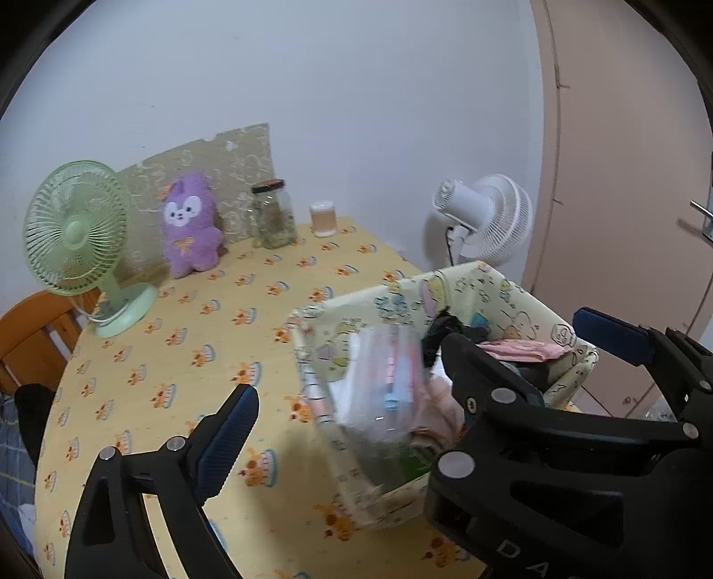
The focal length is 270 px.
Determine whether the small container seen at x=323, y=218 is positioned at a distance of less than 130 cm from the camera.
Yes.
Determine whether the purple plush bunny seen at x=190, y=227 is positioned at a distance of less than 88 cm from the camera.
Yes.
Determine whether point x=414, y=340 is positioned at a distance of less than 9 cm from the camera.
No.
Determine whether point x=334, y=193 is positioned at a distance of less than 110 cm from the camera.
Yes.
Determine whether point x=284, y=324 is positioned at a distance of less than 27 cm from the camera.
No.
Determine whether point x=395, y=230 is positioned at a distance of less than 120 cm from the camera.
Yes.
